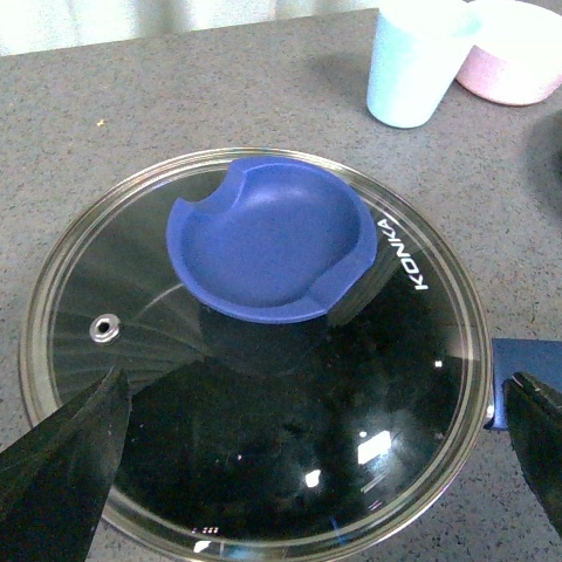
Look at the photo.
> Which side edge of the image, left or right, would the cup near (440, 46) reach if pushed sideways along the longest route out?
Left.
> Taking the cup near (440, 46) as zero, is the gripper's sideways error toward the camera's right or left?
Left.
